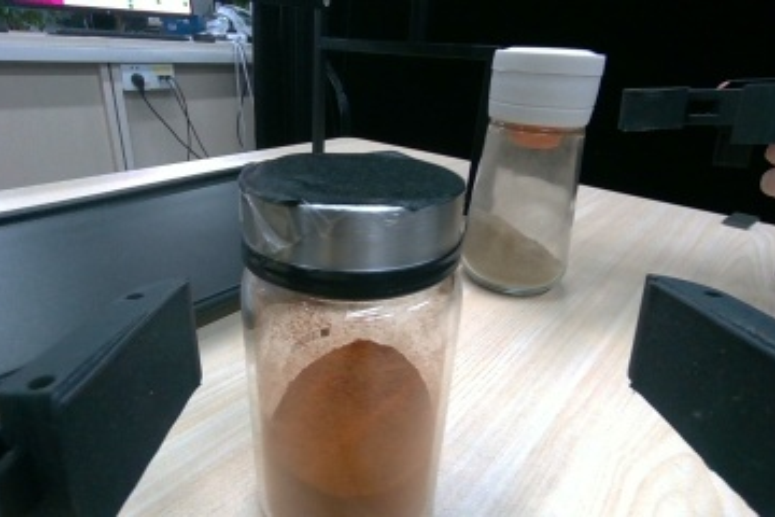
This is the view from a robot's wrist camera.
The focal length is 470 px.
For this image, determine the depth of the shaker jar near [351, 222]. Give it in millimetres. 81 millimetres
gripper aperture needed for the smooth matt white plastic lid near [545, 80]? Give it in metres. 0.032 metres
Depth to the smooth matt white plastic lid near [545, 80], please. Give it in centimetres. 20.5 centimetres
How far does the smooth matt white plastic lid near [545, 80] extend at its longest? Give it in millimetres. 47 millimetres
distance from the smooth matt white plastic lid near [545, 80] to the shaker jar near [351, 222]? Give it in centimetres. 16.4 centimetres
